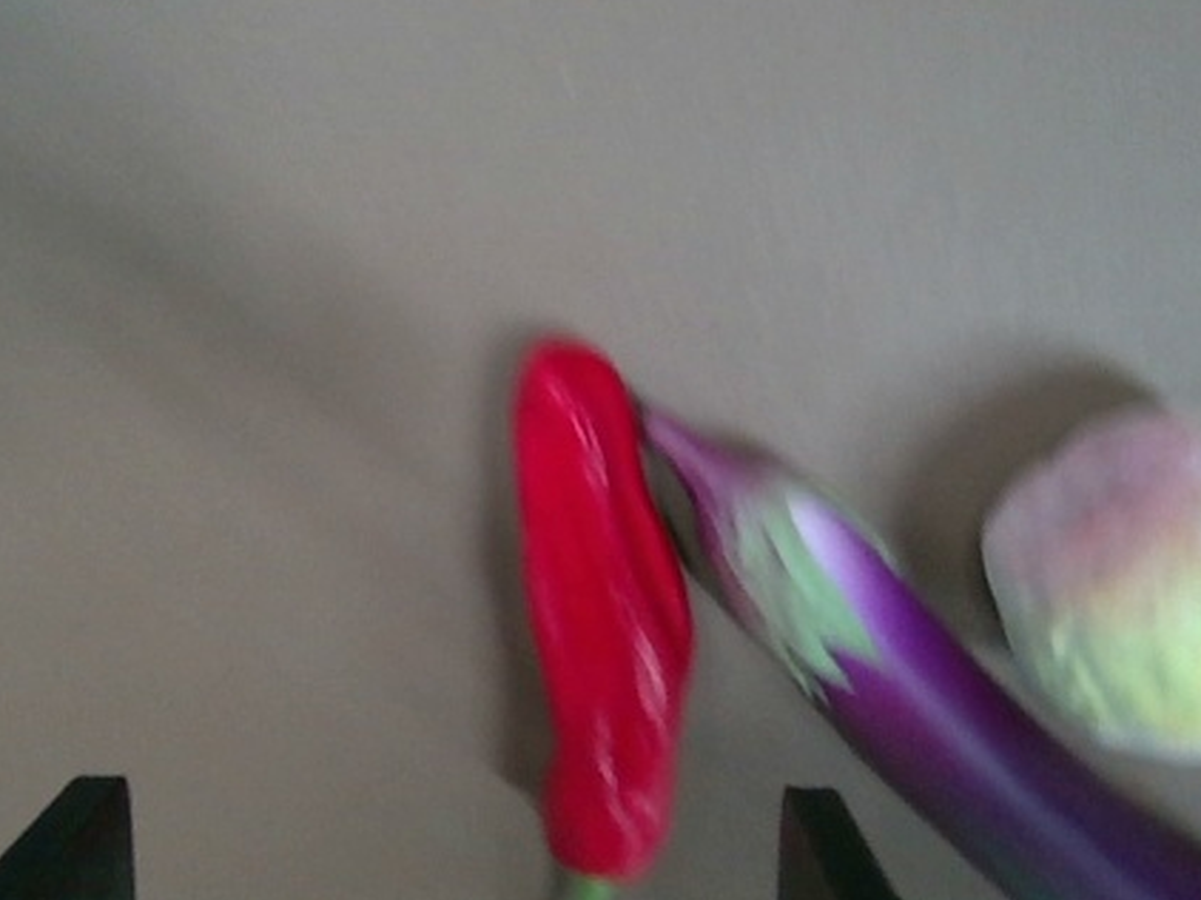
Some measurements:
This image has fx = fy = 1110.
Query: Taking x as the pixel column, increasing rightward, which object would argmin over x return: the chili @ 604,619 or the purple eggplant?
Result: the chili
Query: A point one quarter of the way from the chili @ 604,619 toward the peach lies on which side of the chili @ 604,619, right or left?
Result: right
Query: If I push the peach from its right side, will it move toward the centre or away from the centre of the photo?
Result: toward the centre
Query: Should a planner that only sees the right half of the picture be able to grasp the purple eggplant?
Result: yes
